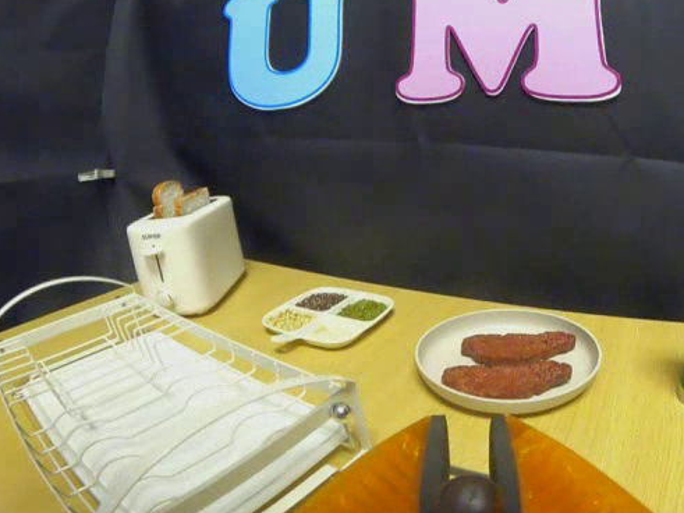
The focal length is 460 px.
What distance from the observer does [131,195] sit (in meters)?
1.04

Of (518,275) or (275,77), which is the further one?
(275,77)

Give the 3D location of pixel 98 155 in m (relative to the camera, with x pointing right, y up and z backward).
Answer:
(-0.636, 0.267, -1.007)

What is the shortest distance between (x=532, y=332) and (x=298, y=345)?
11.03 inches

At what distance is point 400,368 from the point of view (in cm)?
47.4

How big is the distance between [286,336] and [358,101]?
42.8cm

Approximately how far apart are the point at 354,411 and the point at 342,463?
56 millimetres

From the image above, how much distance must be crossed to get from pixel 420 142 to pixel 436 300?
270 millimetres

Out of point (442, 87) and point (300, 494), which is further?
point (442, 87)

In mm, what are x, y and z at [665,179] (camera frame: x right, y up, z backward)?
(427, 119, -491)

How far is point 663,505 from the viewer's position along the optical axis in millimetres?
217

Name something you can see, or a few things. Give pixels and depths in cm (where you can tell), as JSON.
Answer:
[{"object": "boxy white toaster", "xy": [185, 255], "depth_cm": 63.5}, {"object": "dish rack", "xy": [170, 411], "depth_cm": 41.5}, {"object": "dark round knob", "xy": [468, 505]}, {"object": "translucent orange plate", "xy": [567, 488], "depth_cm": 8.6}, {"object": "round cream dish", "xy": [509, 361], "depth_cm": 42.9}, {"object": "white divided tray", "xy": [328, 317], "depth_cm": 59.1}]

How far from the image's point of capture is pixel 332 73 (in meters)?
0.70

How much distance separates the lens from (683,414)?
30.1 centimetres

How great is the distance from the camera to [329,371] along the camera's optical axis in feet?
1.60

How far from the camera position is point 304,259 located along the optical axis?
33.72 inches

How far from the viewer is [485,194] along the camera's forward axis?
2.072ft

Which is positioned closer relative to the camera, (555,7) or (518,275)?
(555,7)
